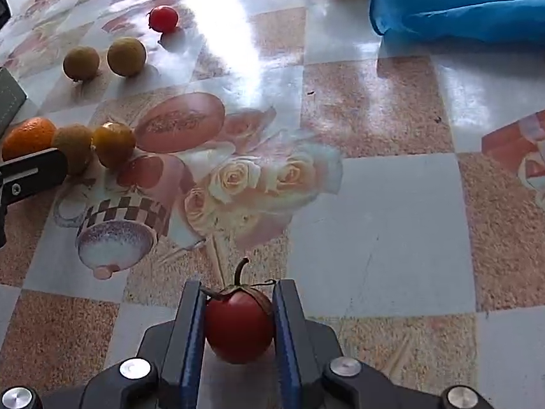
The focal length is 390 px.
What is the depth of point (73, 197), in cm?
19.7
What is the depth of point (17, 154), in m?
0.19
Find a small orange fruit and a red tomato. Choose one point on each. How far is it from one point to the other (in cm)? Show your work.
Small orange fruit: at (35, 132), depth ≈ 19.7 cm
Red tomato: at (237, 325), depth ≈ 10.7 cm
Offset across the image ≈ 13.3 cm
Depth offset = 19.7 - 10.7 = 9.0 cm
Straight-line distance = √(offset across the image² + depth offset²) = √(13.3² + 9.0²) = 16.1 cm
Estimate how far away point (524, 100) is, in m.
0.14
